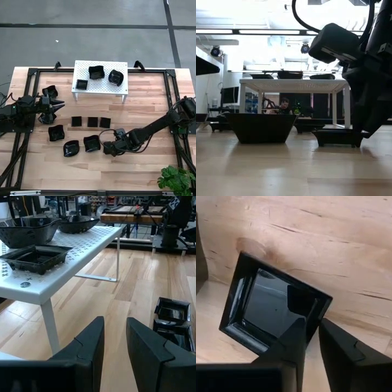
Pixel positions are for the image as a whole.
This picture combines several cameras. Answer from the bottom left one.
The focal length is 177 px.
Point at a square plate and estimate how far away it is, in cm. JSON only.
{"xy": [36, 255], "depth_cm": 23.4}
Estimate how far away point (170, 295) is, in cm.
41.3
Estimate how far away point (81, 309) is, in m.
0.370
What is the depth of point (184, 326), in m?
0.305
